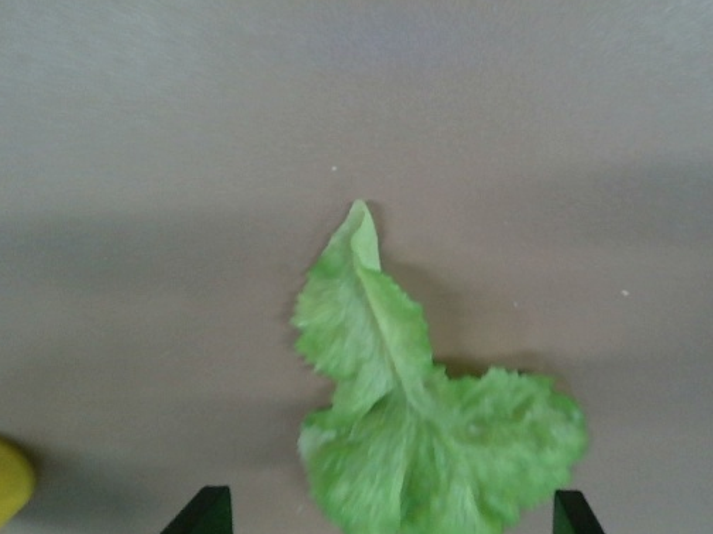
- Is the yellow bottle at a distance of less than 4 inches from the tips of the gripper fingers?
= No.
- What advance is still needed to bring the fingertips level with the lettuce leaf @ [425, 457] (inches)? Number only.
= 3.1
- Where is the lettuce leaf left-right relative to the gripper fingers, and how far (inches)? Number only. Count right as positive.
= +0.3
